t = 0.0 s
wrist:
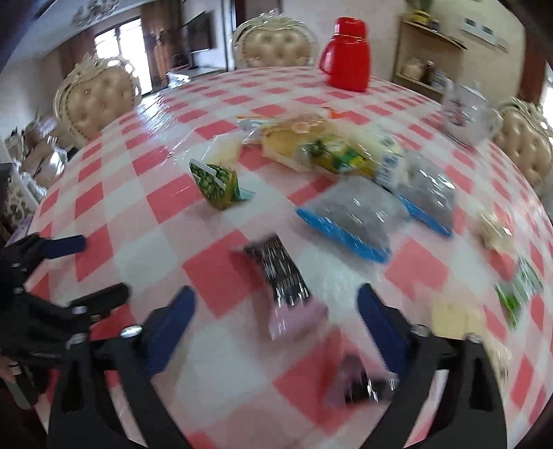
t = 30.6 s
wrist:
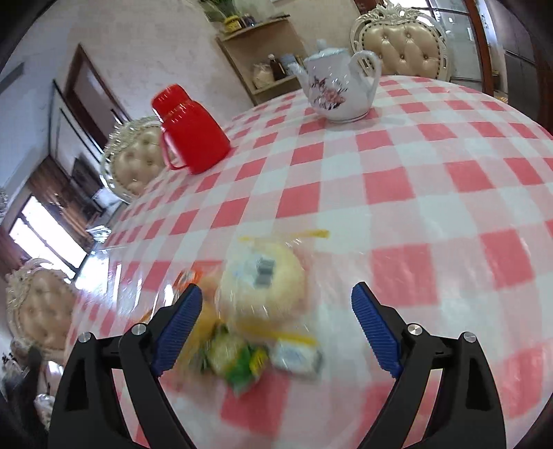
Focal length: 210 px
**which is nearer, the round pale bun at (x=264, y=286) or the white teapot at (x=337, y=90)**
round pale bun

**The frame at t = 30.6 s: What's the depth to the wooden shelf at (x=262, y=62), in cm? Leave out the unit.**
93.2

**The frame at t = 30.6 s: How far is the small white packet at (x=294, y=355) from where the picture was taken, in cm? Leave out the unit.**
13.1

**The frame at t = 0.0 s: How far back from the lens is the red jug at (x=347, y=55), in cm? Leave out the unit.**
40.4

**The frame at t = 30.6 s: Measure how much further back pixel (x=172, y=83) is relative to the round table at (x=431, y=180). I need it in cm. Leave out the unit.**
75.6

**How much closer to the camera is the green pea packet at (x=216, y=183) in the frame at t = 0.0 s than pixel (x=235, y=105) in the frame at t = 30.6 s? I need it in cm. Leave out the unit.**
84.7

